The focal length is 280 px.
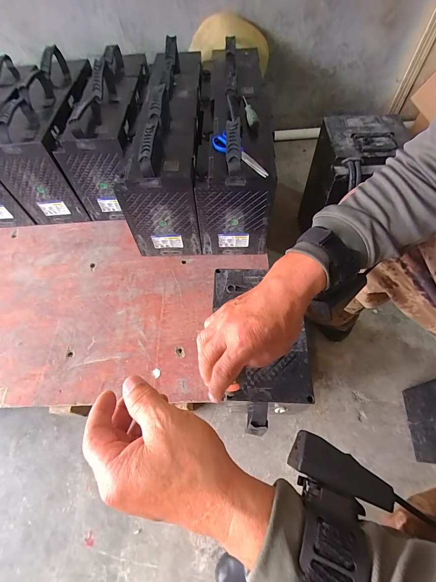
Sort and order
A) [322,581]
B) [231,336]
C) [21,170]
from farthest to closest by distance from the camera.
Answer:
[21,170], [231,336], [322,581]

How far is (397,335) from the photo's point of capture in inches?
30.45

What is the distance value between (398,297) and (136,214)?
0.56m

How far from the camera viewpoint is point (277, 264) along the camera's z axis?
31.8cm

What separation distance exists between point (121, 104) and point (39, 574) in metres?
1.09

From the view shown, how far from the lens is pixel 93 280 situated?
30.49 inches

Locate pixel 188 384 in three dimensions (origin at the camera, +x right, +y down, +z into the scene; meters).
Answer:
(-0.066, 0.209, 0.626)

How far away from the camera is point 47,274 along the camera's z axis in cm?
79.5

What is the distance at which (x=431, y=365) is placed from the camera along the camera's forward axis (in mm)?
730

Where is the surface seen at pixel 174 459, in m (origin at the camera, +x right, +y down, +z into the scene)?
(-0.029, 0.112, 0.187)

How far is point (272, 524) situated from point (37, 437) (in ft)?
2.38

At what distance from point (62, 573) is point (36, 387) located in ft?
1.20

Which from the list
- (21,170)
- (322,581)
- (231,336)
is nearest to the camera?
(322,581)

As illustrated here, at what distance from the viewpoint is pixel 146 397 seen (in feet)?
0.73

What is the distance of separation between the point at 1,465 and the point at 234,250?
30.15 inches

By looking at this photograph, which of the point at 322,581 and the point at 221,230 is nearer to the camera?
the point at 322,581

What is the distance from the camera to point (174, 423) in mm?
201

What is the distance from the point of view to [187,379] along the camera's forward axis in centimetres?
63.2

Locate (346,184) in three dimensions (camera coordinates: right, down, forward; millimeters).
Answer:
(298, -248, 652)

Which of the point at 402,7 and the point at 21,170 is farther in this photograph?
the point at 402,7

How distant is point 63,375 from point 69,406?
0.07 m

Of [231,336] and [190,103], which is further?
[190,103]

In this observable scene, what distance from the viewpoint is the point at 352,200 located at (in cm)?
32.1
